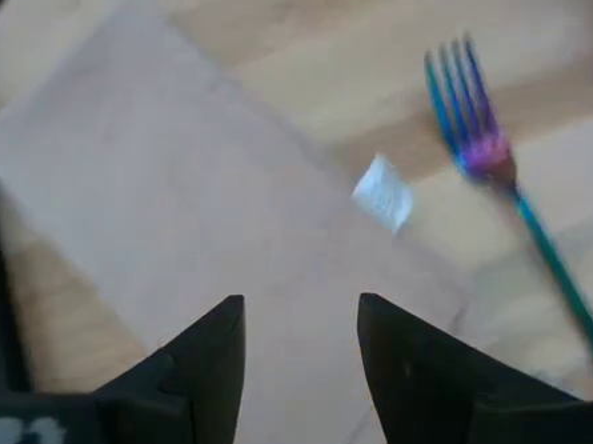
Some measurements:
- How far do I need to slide sideways to line up with the fork at x=472, y=134?
1. 83 mm right
2. 83 mm left
- 1
- Does the TCP fall short of the beige napkin at x=176, y=190 after 200 mm along its heading?
1. Yes
2. No
- 2
- Guess how far the fork at x=472, y=134 is from the lens.
1. 95 mm
2. 196 mm
- 2
